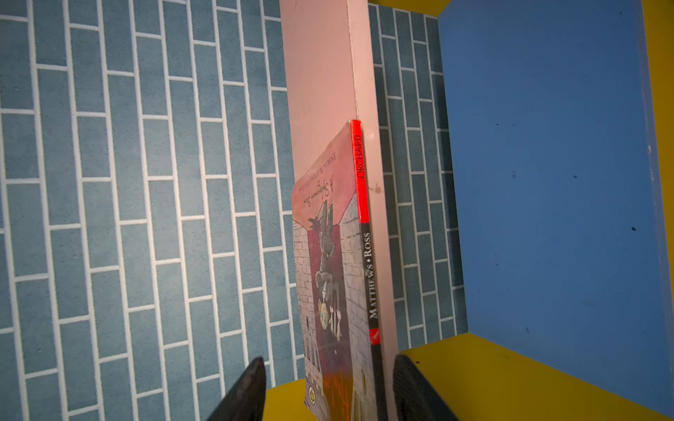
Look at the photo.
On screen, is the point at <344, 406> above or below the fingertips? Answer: Below
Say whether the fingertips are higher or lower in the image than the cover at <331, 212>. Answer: Lower
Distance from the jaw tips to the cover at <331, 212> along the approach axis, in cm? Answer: 6
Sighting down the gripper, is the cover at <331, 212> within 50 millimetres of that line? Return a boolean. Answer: True
